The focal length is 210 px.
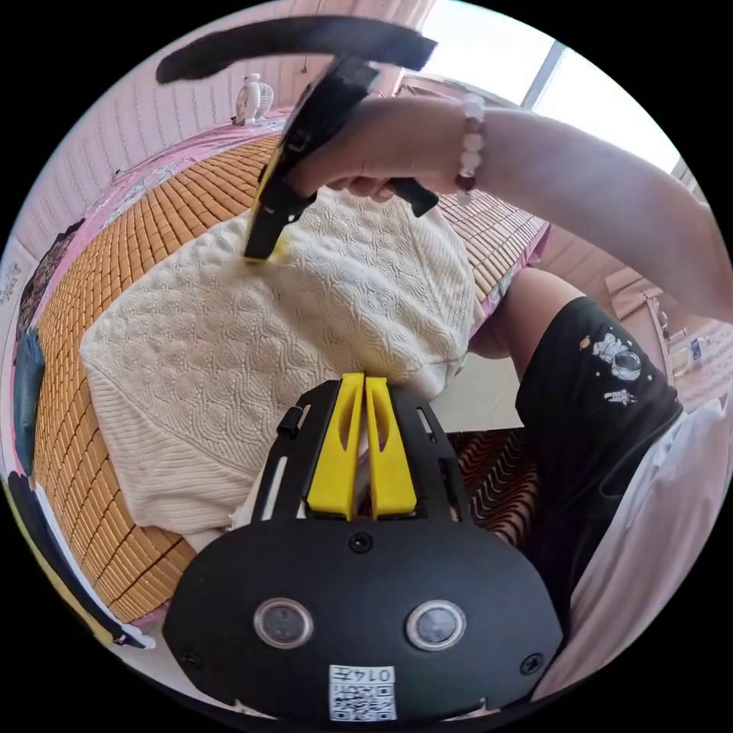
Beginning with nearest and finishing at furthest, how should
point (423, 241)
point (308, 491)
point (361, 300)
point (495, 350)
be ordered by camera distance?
point (308, 491) → point (361, 300) → point (423, 241) → point (495, 350)

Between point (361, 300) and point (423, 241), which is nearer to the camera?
point (361, 300)

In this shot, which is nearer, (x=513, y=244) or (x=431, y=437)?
(x=431, y=437)

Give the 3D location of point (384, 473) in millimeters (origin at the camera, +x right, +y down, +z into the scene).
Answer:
(5, 34, 70)

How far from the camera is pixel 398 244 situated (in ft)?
0.690

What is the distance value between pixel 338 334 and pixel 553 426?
25.6 centimetres

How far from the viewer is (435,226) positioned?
0.232m

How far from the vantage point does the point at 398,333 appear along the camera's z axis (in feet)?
0.600

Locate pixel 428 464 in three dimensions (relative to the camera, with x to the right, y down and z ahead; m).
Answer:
(0.022, 0.033, 0.072)

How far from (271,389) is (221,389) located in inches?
1.66

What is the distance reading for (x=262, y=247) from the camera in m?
0.149

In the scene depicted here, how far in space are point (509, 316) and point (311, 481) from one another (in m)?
0.370

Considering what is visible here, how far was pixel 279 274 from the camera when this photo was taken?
0.170 meters

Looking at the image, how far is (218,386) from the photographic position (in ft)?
0.478

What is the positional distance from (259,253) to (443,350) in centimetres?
19.0

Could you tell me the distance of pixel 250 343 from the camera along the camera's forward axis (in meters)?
0.159

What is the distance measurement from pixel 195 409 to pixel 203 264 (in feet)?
0.454

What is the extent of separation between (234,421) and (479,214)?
1.663ft

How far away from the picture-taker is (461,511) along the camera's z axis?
5.7cm

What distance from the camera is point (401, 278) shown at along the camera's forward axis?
20.4 cm

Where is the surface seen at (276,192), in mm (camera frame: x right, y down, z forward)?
(-60, -118, 101)

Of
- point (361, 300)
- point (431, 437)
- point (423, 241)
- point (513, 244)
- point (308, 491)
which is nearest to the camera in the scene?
point (308, 491)
